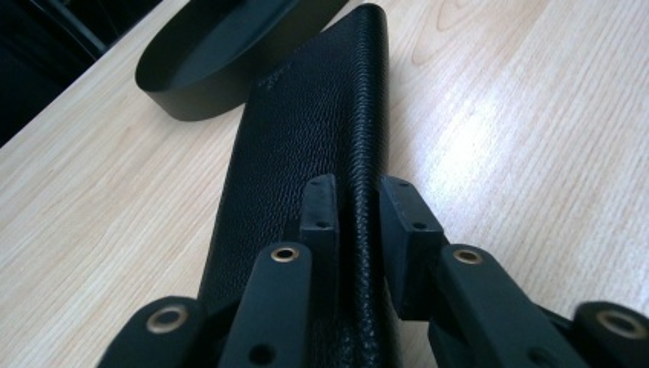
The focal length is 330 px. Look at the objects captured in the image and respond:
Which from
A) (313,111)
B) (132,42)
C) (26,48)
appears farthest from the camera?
(26,48)

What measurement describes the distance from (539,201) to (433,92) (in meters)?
0.08

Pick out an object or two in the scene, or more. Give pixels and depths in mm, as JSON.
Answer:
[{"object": "black wallet", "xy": [306, 154], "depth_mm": 153}]

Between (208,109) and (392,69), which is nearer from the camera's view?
(392,69)

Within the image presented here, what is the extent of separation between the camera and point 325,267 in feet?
0.25

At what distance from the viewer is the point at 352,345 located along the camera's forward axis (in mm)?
81

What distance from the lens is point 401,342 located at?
97mm

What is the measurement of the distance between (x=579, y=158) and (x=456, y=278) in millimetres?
97

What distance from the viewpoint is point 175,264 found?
7.12 inches

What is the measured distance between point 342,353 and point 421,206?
1.64 inches

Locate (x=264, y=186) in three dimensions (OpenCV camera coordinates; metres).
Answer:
(-0.029, 0.001, 0.160)

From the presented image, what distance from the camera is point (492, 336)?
5.0 centimetres

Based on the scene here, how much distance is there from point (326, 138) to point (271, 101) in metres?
0.06

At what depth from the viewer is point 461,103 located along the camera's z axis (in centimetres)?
16.1

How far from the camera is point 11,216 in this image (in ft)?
0.97

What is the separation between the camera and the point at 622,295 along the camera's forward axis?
98 millimetres

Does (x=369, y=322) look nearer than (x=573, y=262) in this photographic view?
Yes

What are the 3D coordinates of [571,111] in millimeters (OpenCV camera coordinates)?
(102, -30, 136)
